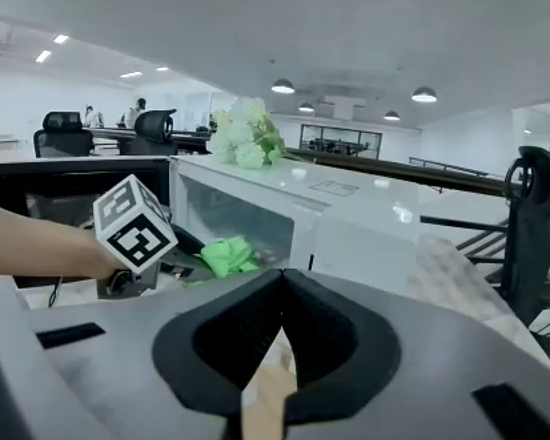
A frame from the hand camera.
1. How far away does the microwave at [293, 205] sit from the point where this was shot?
The depth is 9.0 inches.
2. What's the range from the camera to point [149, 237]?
Somewhere near 8.7 inches.
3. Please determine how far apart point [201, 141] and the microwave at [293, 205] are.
~39.6 inches
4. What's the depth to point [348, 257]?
About 6.8 inches.
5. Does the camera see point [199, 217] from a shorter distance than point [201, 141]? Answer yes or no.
yes
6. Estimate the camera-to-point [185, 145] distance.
Its depth is about 41.3 inches.
